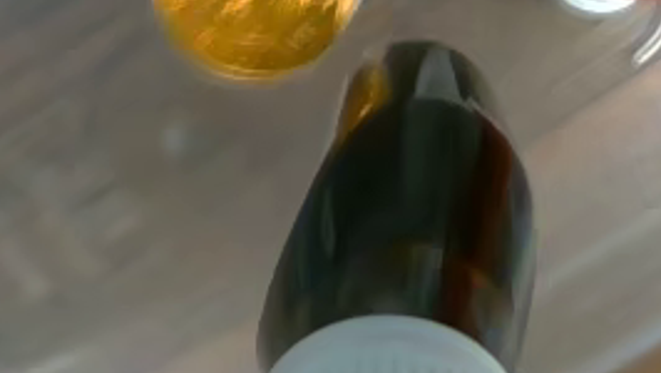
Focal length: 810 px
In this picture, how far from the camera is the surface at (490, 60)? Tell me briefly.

Its depth is about 21.8 cm.

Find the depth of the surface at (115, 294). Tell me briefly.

About 23.8 cm from the camera.

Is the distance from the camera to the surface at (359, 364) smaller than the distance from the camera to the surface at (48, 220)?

yep

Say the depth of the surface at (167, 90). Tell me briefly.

Estimated at 22.3 cm.

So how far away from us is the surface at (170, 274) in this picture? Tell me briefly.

Roughly 23.6 cm.

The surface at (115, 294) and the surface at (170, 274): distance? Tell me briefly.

That's roughly 1.7 cm.

